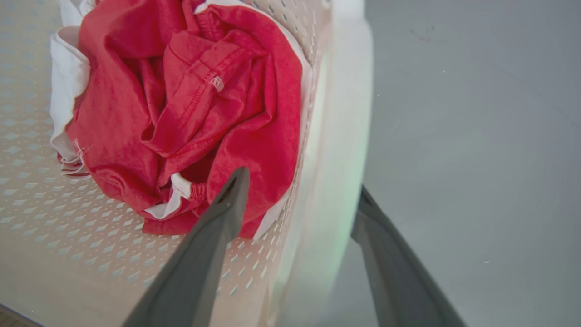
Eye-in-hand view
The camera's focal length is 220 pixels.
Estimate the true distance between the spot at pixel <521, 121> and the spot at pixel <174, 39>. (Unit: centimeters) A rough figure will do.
30 centimeters.
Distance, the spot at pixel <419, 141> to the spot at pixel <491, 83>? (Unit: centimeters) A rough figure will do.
7 centimeters.
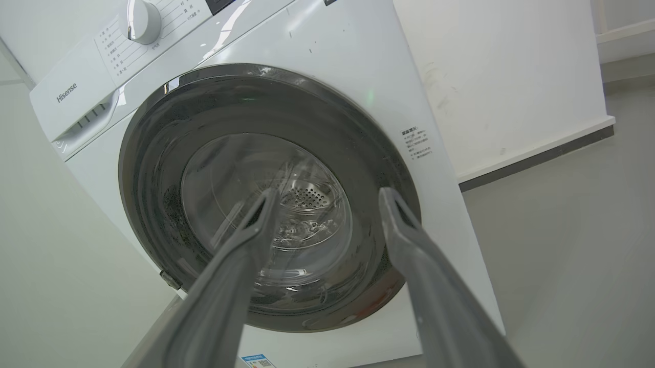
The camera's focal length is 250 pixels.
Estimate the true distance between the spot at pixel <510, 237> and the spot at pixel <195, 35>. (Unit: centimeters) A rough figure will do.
89 centimeters.
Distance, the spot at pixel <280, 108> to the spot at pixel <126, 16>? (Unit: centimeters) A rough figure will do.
29 centimeters.
